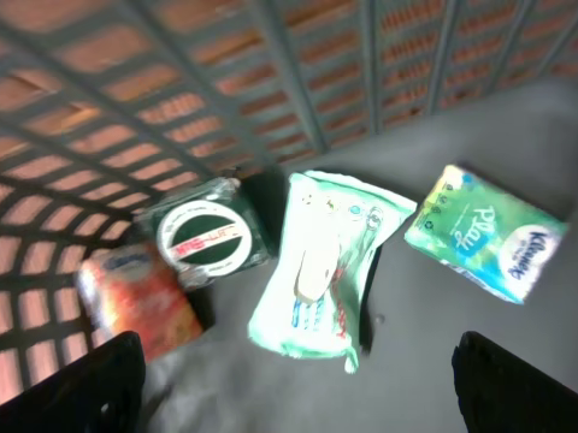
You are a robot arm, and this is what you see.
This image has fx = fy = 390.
Who's closer to the camera, point (338, 141) or point (370, 43)?
point (370, 43)

does point (342, 45) exceed 10 inches in distance from the camera
Yes or no?
no

distance camera point (71, 331)
9.6 inches

